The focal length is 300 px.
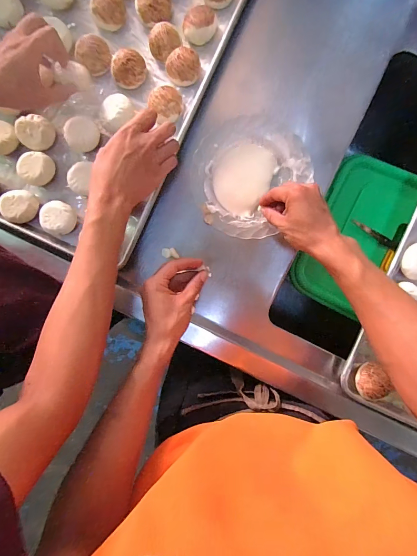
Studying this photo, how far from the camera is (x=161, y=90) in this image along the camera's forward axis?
1.515 feet

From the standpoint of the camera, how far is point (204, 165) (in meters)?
0.47

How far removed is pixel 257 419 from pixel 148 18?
628 millimetres

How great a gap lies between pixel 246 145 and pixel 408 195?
310 mm

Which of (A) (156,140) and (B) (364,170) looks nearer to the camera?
(A) (156,140)

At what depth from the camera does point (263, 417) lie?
1.248ft

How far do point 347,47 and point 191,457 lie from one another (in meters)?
0.69

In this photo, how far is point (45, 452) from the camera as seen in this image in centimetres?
27.0

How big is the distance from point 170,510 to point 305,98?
60.4cm

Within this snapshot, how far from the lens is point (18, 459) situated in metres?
0.24

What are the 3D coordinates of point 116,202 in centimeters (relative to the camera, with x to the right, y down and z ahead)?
(-11.3, -9.3, 36.4)

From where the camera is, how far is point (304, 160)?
46.4 centimetres

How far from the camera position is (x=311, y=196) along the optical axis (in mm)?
377

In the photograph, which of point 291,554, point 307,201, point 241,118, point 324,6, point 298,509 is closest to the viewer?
point 291,554

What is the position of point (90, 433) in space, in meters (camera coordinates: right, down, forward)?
(-0.144, 0.188, 0.362)

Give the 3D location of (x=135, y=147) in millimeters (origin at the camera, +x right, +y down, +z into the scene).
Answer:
(-92, -163, 371)

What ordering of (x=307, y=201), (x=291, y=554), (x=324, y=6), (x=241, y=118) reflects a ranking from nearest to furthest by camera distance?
(x=291, y=554) < (x=307, y=201) < (x=241, y=118) < (x=324, y=6)

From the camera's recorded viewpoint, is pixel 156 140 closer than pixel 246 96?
Yes

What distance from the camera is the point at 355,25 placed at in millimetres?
535

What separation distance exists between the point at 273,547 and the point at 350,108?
58.4cm

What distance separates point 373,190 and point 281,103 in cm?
22.5

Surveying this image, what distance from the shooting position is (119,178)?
36.6 cm

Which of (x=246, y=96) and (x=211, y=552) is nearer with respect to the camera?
(x=211, y=552)
